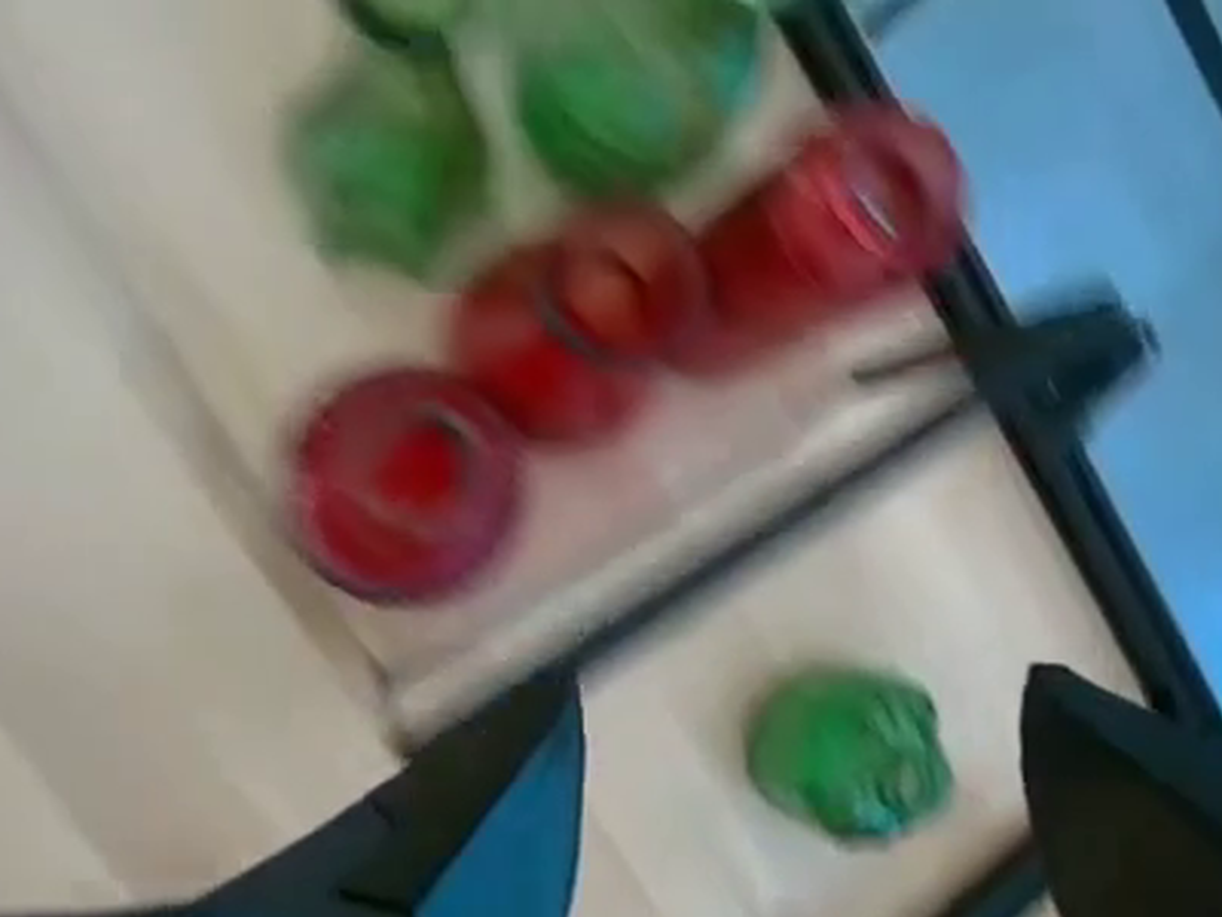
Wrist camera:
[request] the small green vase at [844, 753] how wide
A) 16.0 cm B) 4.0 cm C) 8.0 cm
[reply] C
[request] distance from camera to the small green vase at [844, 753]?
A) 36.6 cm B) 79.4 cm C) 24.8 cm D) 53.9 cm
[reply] A
